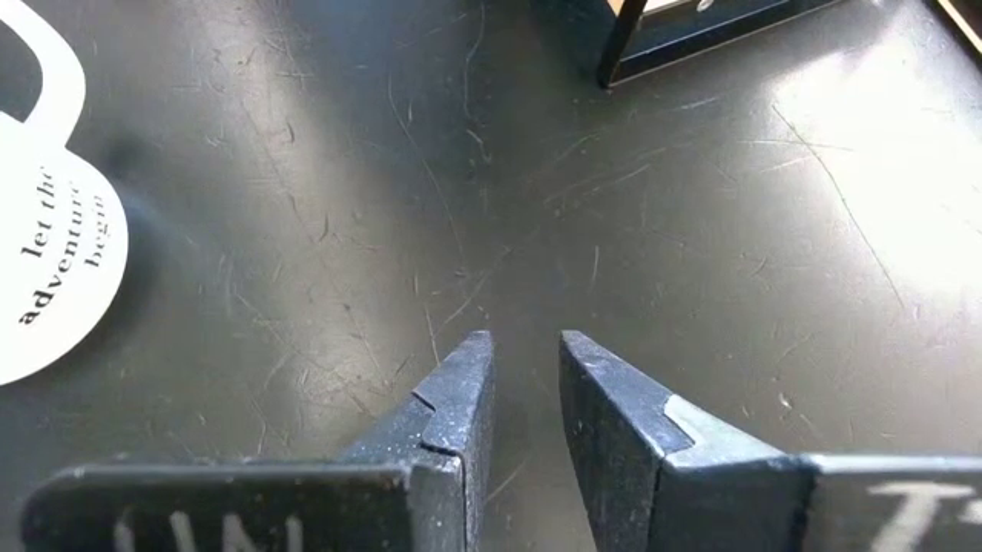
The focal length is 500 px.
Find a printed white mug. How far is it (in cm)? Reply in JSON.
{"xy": [46, 247], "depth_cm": 16.0}
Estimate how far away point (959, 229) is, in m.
0.228
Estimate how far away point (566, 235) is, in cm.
22.0
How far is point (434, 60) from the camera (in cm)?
24.1
